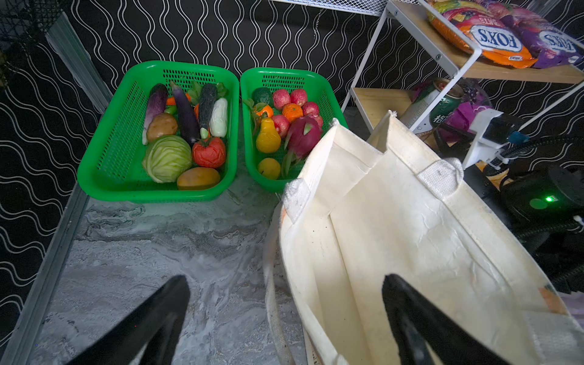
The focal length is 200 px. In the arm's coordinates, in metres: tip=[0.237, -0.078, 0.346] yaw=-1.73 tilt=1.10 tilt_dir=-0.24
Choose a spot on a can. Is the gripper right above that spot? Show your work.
Can: pixel (445, 108)
Spot straight below the gripper: (254, 319)
Error right in the image: about 0.294 m
Error up in the image: about 0.274 m
Image right, in the arm's axes = (cos(yaw), sin(yaw)) = (cos(-1.73), sin(-1.73)) = (-0.159, -0.987)
Image up, in the arm's axes = (-sin(yaw), cos(yaw)) = (0.987, -0.159)
Move = error right * image right + error up * image up = 0.294 * (-0.159, -0.987) + 0.274 * (0.987, -0.159) = (0.224, -0.334) m
New position = tip + move = (0.237, -0.078) + (0.224, -0.334) = (0.461, -0.412) m
Length of the move = sqrt(0.224^2 + (-0.334)^2) = 0.402 m
Lined up (within 0.02 m)? 0.402 >= 0.02, so no
